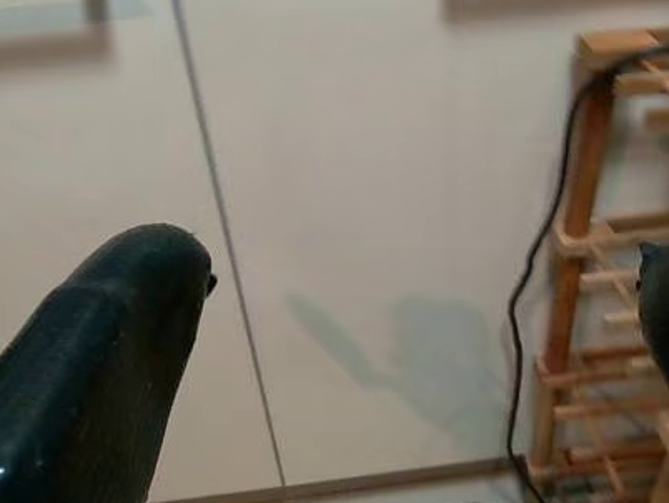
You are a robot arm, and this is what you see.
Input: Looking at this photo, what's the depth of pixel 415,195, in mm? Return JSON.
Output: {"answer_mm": 555}
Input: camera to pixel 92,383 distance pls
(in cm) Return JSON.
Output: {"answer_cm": 6.7}
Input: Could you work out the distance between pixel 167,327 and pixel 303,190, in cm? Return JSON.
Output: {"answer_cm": 46.0}
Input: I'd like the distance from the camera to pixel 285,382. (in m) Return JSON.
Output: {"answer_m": 0.700}
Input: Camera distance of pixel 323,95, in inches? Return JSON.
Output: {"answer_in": 19.5}
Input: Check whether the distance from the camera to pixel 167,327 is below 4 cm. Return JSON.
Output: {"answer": false}
